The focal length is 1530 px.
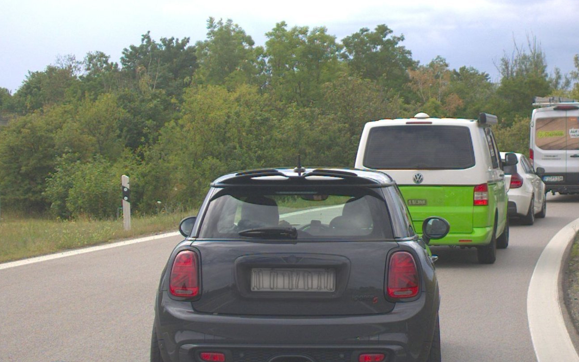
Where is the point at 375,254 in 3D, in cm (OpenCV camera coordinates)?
(49, 41, 866)

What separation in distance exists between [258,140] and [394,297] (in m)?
44.7

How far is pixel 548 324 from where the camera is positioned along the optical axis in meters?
13.6

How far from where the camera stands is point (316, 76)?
67.3 m

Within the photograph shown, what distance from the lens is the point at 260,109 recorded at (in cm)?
5413

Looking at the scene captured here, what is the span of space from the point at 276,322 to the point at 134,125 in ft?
202

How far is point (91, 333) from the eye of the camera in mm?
12920

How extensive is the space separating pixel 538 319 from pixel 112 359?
436cm

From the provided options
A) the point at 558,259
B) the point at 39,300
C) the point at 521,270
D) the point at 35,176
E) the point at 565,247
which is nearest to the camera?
the point at 39,300

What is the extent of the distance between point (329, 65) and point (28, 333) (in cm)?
5753

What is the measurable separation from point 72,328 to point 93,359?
6.76 feet

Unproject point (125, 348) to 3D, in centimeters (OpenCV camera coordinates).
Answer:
(-127, 129, 1186)

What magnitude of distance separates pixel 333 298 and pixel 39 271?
11.4 metres

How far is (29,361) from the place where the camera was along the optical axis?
11.2m

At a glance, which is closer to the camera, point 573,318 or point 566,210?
point 573,318

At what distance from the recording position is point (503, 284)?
17517mm

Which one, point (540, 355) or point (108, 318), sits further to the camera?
point (108, 318)

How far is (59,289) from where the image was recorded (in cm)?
1704

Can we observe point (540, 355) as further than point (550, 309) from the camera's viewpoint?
No

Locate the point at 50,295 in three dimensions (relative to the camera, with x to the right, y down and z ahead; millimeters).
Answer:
(-2532, 1203, 16241)

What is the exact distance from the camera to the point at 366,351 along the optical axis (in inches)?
337

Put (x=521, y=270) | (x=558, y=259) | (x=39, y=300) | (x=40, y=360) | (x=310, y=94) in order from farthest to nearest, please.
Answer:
(x=310, y=94), (x=558, y=259), (x=521, y=270), (x=39, y=300), (x=40, y=360)

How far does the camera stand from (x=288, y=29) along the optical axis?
6765 cm
